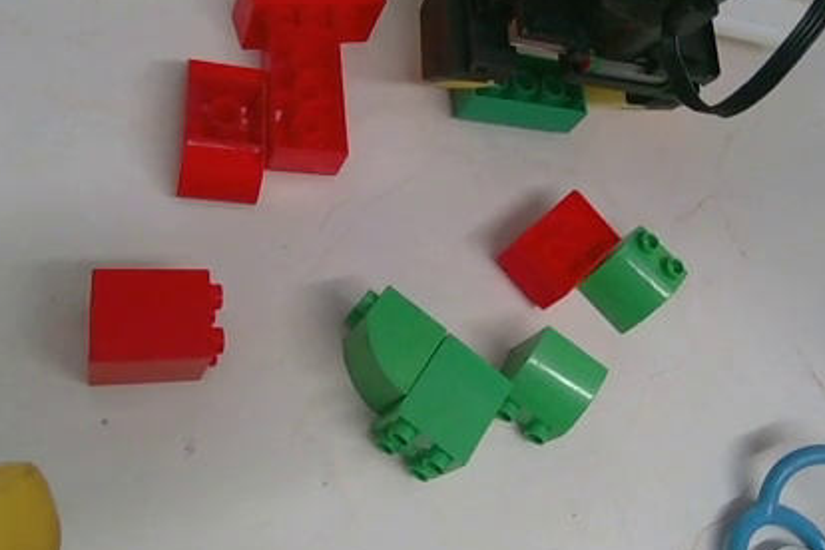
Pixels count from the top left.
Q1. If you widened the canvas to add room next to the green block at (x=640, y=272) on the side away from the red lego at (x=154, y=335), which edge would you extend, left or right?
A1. Right

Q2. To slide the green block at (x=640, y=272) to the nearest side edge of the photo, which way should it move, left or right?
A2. Right

